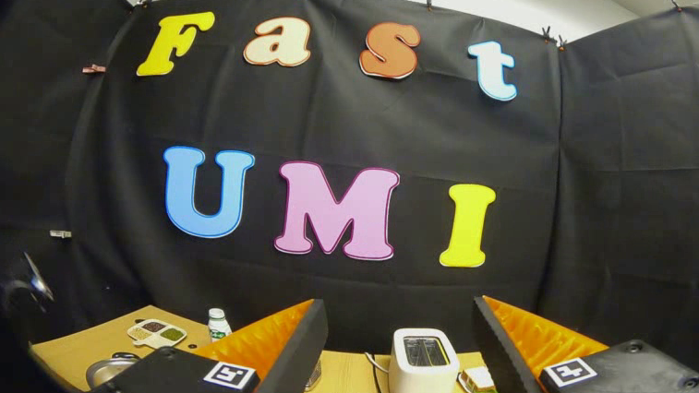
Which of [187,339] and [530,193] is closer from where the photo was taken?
[187,339]

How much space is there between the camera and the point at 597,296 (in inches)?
27.62

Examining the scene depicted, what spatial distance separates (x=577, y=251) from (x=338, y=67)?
3.880 feet

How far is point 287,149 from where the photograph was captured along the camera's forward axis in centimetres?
97.0

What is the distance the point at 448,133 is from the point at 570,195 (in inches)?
22.72

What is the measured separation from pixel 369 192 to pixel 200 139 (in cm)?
63.0

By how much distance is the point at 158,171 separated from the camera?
3.005 ft

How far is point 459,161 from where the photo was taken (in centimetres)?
97.5

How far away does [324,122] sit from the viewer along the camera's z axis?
980 millimetres

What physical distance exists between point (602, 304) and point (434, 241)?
2.204ft

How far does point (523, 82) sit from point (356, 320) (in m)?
1.24

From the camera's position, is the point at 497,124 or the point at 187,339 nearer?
the point at 187,339

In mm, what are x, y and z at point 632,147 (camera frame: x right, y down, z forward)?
(969, -170, 668)

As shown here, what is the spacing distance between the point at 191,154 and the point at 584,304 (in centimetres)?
150.3

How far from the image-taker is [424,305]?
94.2 cm

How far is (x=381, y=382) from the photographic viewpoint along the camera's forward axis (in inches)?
24.87

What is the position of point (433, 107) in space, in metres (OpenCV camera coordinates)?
(0.296, -0.361, 0.991)

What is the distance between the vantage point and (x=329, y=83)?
99.0 cm

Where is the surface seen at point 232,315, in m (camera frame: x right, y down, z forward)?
(-0.433, 0.485, 0.933)

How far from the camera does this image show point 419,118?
98.8 cm

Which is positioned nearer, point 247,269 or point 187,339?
point 187,339
